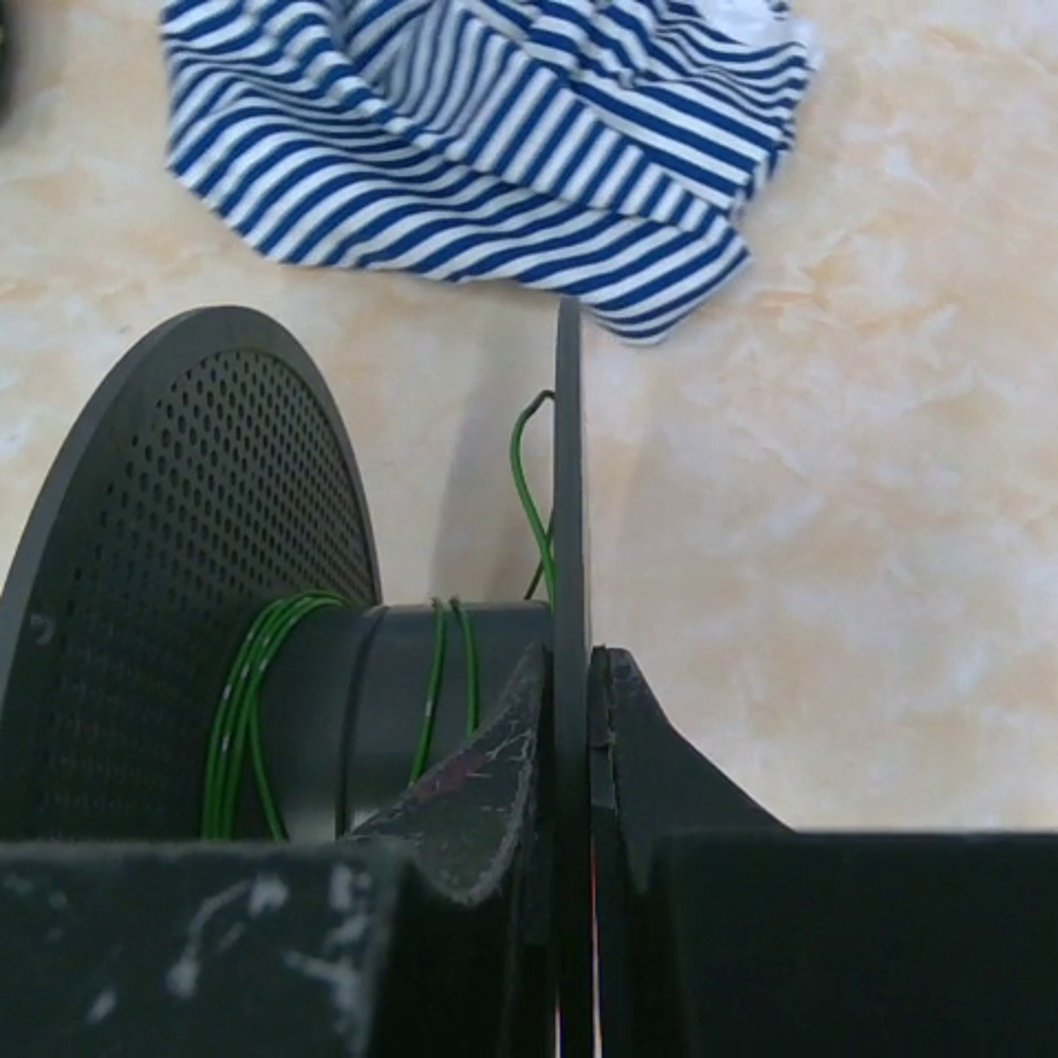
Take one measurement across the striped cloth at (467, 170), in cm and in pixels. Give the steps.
Physical size ≈ 21.1 cm
Edges: (173, 170), (774, 170)
Size in pixels = 774 - 173 = 601 px
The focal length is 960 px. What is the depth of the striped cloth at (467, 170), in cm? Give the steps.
Distance from the camera = focal length * physical size / size in pixels = 960 * 21.1 / 601 = 33.7 cm
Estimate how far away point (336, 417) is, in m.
0.21
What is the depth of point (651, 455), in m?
0.35
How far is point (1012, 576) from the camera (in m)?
0.35
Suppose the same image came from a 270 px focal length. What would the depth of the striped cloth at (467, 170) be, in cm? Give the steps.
Distance from the camera = focal length * physical size / size in pixels = 270 * 21.1 / 601 = 9.5 cm
